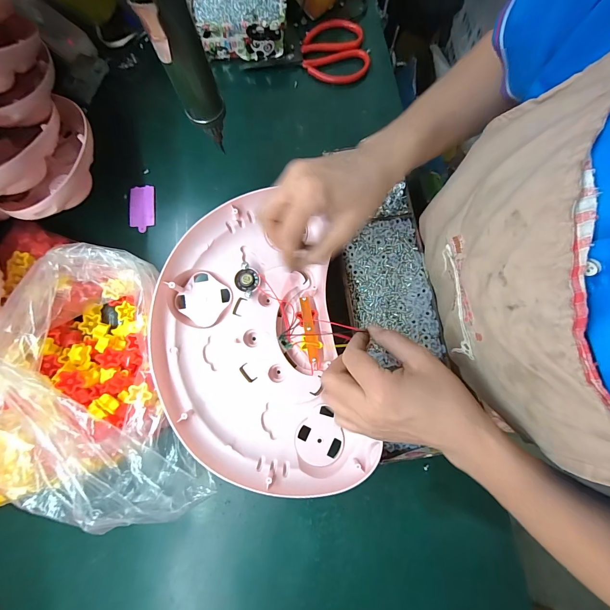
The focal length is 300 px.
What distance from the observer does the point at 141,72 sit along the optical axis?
0.477 m

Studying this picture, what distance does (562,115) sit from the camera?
18.5cm

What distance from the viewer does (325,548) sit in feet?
1.182

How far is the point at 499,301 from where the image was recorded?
0.216 m

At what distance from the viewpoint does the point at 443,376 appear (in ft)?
0.812

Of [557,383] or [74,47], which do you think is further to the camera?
[74,47]

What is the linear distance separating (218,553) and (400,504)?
225mm

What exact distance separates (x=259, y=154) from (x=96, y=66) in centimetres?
28.6

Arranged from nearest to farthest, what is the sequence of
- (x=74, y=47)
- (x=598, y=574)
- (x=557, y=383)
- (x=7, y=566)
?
1. (x=557, y=383)
2. (x=598, y=574)
3. (x=7, y=566)
4. (x=74, y=47)

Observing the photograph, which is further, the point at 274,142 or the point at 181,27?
the point at 274,142

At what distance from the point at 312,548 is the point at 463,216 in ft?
1.301

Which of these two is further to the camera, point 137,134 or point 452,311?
point 137,134

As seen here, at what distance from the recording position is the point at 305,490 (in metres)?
0.318

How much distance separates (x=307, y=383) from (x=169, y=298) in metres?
0.188

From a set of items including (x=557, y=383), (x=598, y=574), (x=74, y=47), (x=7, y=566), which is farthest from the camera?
(x=74, y=47)

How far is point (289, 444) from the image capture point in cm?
34.6

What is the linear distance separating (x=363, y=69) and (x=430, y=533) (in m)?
0.648

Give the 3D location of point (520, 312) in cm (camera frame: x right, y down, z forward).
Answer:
(14.4, 0.5, 20.3)

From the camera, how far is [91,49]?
463 millimetres

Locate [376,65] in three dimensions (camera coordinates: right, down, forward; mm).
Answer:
(114, -379, 481)

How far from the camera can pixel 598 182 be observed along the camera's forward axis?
0.167 metres

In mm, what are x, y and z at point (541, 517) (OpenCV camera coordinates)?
(189, 170, 243)

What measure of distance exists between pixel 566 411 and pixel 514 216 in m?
0.128
